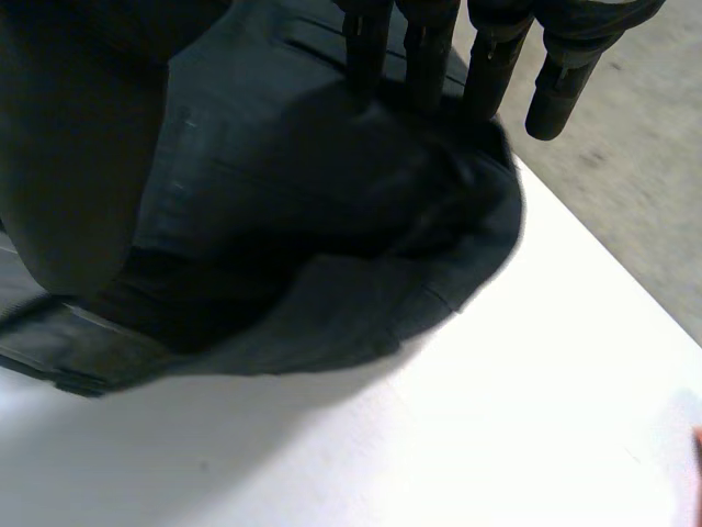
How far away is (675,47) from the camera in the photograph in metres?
0.535

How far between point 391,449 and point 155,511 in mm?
103

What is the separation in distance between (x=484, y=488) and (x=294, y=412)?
0.112 metres

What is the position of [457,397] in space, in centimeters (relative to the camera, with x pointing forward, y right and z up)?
(24.4, 6.3, -7.8)

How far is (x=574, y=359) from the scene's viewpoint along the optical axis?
0.335 m

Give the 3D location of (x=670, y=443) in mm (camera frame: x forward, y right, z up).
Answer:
(338, 255, -145)

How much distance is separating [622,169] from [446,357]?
0.505 meters

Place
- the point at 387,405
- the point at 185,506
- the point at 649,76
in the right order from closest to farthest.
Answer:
the point at 185,506 < the point at 387,405 < the point at 649,76

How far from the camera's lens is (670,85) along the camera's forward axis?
1.790 feet

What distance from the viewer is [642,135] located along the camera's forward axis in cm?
57.5

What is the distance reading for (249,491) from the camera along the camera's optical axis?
0.162 m

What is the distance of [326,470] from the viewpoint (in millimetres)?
182

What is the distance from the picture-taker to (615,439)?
30.5 cm

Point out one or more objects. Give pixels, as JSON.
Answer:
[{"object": "garment", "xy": [308, 220]}]

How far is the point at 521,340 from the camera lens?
31.0cm

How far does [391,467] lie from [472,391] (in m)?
0.080

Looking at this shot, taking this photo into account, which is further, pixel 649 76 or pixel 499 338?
pixel 649 76

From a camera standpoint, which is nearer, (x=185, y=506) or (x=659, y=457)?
(x=185, y=506)
